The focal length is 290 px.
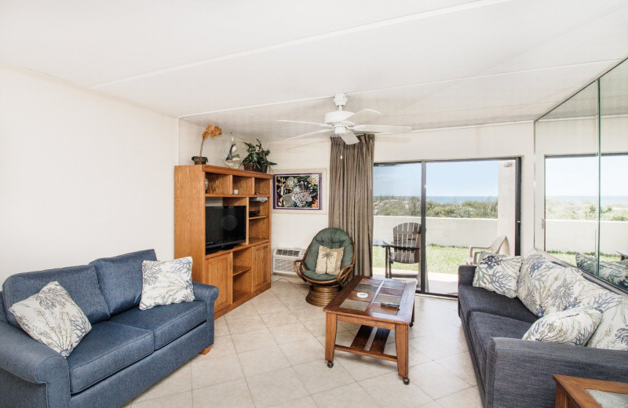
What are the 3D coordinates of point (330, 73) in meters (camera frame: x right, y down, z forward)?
(0.14, -1.06, 2.34)

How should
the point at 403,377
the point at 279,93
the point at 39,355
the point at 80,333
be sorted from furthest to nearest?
the point at 279,93
the point at 403,377
the point at 80,333
the point at 39,355

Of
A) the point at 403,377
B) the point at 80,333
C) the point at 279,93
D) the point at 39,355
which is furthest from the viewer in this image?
the point at 279,93

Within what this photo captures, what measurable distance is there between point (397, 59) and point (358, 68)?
305 mm

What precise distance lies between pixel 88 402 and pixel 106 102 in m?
2.56

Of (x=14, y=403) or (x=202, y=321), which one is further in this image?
(x=202, y=321)

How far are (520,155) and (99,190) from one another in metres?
5.00

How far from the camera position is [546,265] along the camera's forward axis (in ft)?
8.58

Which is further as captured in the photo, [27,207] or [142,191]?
[142,191]

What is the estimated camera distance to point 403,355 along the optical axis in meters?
2.34

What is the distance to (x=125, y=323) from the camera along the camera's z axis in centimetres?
232

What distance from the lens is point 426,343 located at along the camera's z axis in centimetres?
297

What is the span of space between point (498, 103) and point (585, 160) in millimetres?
981

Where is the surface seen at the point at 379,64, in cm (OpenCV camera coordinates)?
(50, -106, 220)

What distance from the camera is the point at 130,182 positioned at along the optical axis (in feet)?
10.2

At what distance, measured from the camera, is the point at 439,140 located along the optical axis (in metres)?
4.20

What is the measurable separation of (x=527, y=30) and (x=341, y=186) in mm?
3121

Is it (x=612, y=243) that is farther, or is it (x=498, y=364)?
(x=612, y=243)

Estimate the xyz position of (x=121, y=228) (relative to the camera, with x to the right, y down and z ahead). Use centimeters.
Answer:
(-200, 26, 301)

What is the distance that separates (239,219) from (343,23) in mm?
3040

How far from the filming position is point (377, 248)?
462 centimetres

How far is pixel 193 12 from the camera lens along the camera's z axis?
1.57 m

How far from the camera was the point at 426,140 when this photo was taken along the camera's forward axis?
4254mm
